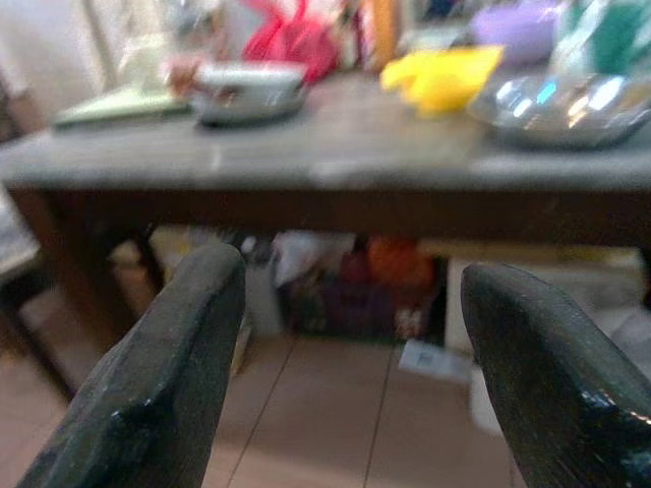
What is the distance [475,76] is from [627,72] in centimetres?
15.0

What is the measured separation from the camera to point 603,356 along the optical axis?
62mm

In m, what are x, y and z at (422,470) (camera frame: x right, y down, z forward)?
(0.191, 0.472, 0.839)

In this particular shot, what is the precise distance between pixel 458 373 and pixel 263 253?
1.881 ft

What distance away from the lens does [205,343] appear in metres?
0.070

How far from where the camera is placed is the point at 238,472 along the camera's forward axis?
34.37 inches

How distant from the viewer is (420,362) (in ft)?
3.439

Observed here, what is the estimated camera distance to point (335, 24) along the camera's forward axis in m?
0.805

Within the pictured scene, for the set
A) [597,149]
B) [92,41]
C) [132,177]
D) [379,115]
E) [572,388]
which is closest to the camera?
[572,388]

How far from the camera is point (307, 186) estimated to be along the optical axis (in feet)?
1.347

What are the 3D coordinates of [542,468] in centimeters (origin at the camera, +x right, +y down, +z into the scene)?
(3.6, 3.9, 6.9)

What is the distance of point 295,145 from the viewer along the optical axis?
482 millimetres

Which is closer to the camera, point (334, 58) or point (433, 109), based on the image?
point (433, 109)

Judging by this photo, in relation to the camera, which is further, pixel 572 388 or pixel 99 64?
pixel 99 64

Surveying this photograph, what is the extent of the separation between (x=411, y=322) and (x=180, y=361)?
1065 mm

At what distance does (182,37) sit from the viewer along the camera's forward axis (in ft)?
2.768

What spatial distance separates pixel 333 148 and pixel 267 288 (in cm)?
70.4

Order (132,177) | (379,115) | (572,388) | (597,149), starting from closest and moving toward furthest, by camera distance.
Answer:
(572,388), (597,149), (132,177), (379,115)

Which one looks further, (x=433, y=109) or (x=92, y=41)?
(x=92, y=41)

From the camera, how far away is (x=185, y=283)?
3.11 inches

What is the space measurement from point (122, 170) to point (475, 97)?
16.50 inches

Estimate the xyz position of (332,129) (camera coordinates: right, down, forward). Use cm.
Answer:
(0.3, -14.0, 52.0)

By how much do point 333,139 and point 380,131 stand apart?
0.057m
